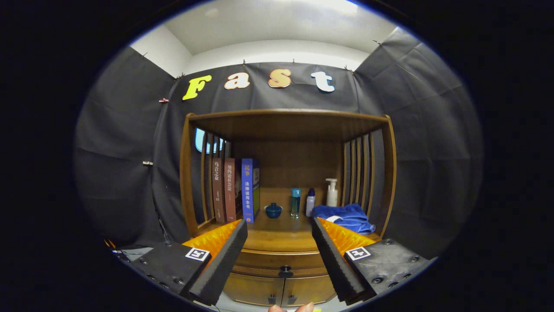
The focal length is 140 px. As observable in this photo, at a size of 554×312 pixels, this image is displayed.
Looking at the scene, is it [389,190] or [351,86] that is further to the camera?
[351,86]

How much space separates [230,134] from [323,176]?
440 millimetres

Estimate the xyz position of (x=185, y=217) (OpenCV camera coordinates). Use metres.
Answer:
(-0.243, 0.164, 0.278)

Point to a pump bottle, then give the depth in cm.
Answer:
[332,192], 52.4 cm

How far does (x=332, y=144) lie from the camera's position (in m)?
0.630

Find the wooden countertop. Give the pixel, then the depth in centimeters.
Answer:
(281, 234), 38.3 centimeters

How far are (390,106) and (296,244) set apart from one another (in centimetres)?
108.2

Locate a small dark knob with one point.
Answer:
(285, 272)

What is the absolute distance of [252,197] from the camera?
465mm

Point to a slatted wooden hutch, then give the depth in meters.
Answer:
[288,123], 0.371 meters

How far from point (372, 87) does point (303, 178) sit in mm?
1081

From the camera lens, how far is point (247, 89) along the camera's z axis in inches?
39.60

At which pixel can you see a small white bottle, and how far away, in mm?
(310, 202), 525 mm

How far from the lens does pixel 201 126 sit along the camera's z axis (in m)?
0.365

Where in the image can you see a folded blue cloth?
(343,216)

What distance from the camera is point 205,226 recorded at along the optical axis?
14.05 inches

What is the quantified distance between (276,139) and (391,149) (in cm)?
43.2

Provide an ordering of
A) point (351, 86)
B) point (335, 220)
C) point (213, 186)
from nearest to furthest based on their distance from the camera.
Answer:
point (335, 220)
point (213, 186)
point (351, 86)

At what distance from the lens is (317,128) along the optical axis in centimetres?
40.7

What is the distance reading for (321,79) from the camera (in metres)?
1.011

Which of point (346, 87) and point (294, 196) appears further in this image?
point (346, 87)

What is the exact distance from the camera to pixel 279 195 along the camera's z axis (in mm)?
616

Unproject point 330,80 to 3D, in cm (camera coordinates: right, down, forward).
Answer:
(45.3, -83.4, 101.1)
